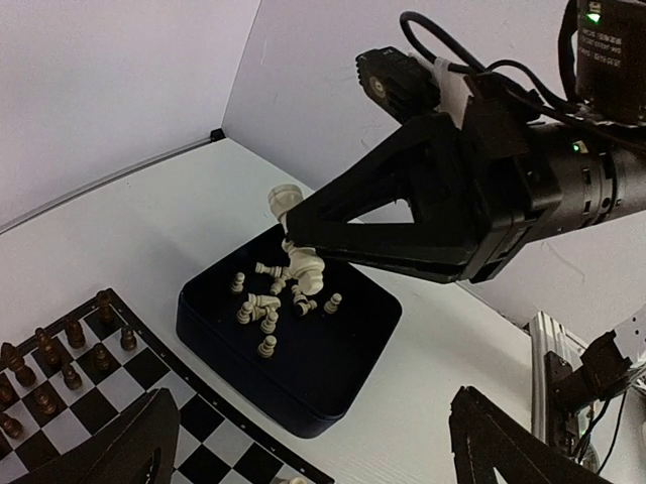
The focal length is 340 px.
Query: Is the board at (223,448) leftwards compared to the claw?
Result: yes
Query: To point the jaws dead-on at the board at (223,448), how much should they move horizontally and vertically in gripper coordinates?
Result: left 2.9 inches and down 6.7 inches
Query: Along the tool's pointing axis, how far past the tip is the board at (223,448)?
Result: approx. 3.1 inches
